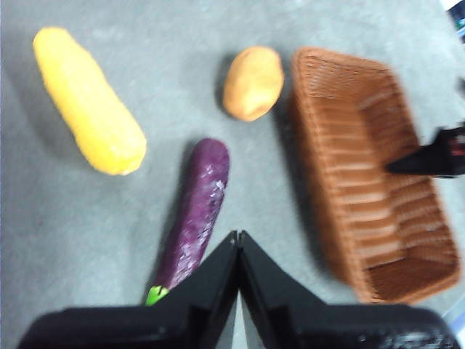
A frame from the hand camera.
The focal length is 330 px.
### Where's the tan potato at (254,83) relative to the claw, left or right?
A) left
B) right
B

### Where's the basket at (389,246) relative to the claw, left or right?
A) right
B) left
A

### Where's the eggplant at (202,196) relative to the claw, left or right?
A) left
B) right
A

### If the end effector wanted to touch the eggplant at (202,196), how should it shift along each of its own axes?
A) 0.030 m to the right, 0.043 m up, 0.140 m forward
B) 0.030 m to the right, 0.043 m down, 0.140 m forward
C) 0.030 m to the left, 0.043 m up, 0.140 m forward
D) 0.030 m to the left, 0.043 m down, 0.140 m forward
D

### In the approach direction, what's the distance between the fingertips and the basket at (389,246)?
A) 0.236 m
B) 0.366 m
A

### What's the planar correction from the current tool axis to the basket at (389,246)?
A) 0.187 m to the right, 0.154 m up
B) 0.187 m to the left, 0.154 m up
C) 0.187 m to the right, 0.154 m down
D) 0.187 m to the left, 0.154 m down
C

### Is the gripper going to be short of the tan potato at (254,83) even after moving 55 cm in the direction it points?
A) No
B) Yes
A

